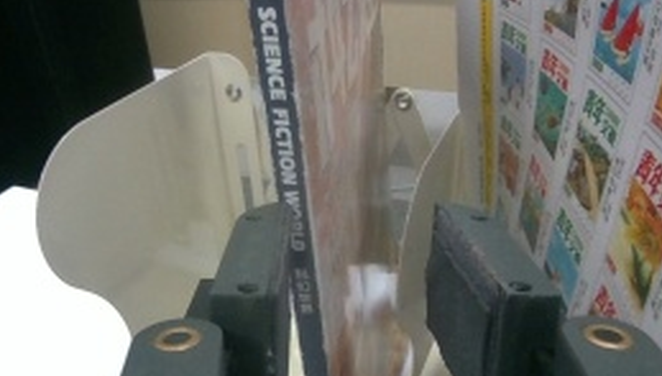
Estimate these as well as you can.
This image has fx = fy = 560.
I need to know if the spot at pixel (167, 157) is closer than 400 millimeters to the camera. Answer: yes
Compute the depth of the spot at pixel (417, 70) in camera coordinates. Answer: It's roughly 1530 millimeters from the lens.
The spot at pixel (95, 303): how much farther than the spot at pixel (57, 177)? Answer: by 167 millimeters
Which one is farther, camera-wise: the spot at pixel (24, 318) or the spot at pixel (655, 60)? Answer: Probably the spot at pixel (24, 318).
